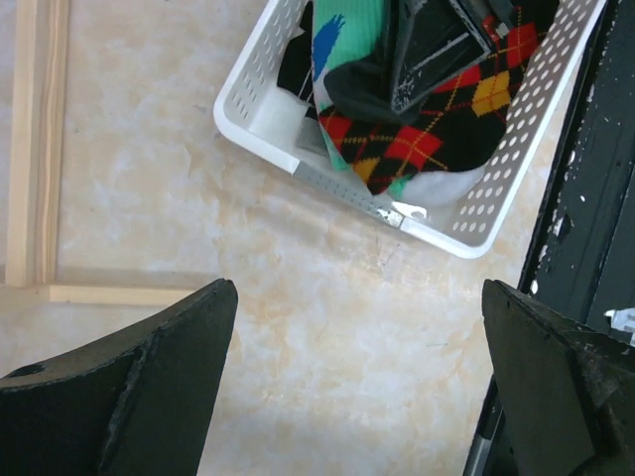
is point (552, 121) closer than 0.3 m to the camera
[A] Yes
[B] No
Answer: [B] No
From the viewpoint of this shot, is point (501, 300) under 0.06 m away?
[A] Yes
[B] No
Answer: [B] No
please estimate depth for point (57, 248)
[A] 0.355 m
[B] 0.233 m
Answer: [A] 0.355 m
